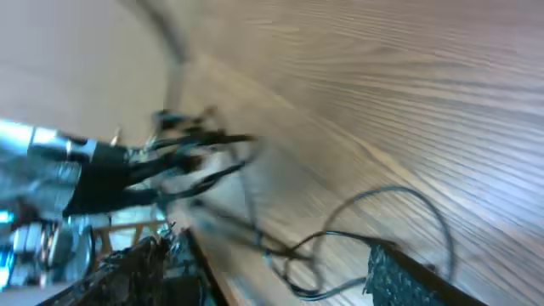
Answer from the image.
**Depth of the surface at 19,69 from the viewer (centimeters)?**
Approximately 66.3 centimeters.

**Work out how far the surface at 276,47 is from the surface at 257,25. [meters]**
I get 0.099 meters.

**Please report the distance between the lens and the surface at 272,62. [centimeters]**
It's roughly 51.9 centimeters from the lens.

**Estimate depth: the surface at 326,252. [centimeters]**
The camera is 36.4 centimeters from the surface at 326,252.

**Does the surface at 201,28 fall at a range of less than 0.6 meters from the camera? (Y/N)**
N

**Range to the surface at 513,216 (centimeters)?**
About 23.6 centimeters.

